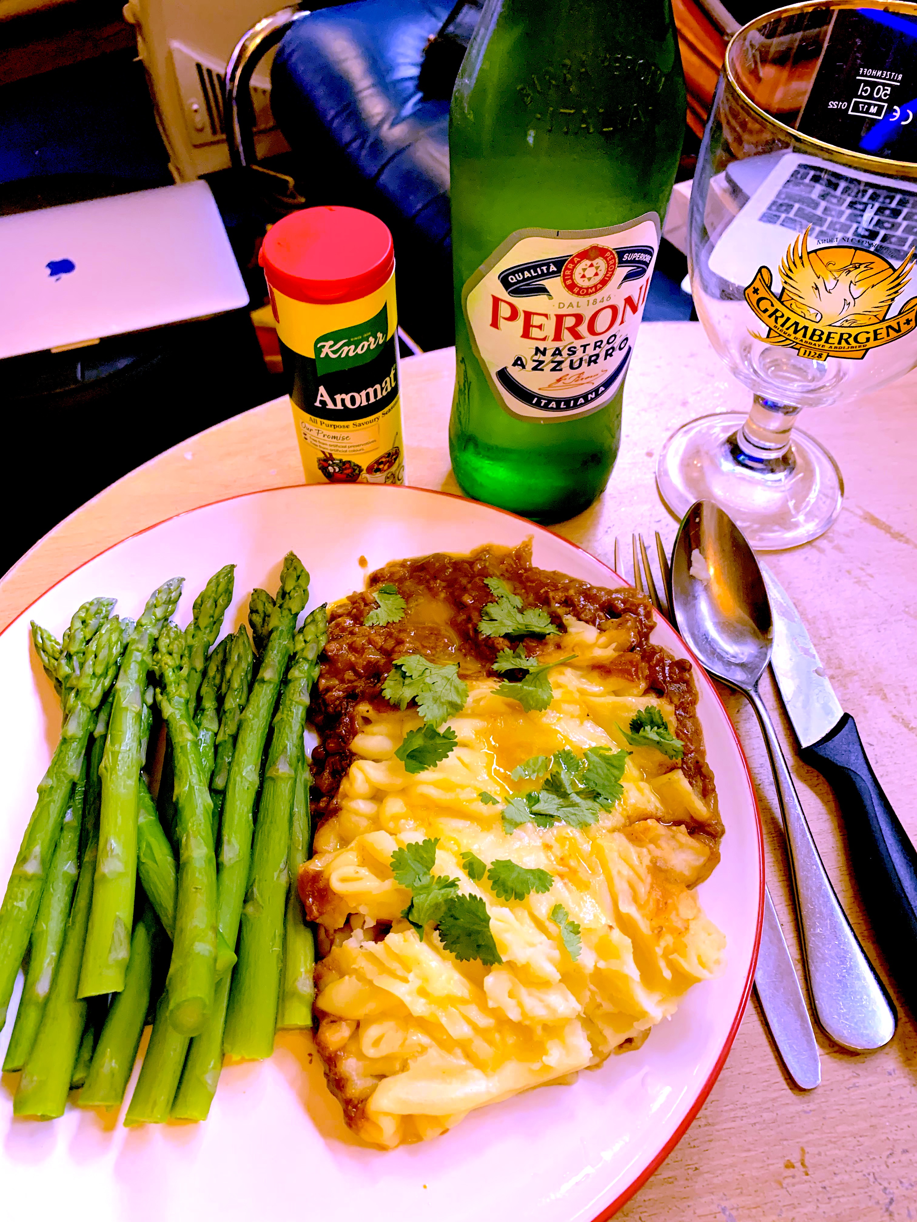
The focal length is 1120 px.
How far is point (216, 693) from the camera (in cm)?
35.8
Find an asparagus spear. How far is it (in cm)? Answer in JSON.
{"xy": [241, 812], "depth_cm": 32.8}
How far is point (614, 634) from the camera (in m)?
0.35
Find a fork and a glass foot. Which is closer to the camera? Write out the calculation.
Fork: pixel (775, 946), depth ≈ 31.7 cm
Glass foot: pixel (751, 485), depth ≈ 44.0 cm
Depths: 31.7 < 44.0
Answer: fork
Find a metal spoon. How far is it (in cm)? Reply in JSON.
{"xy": [737, 662], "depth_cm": 37.1}
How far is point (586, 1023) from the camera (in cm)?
29.2
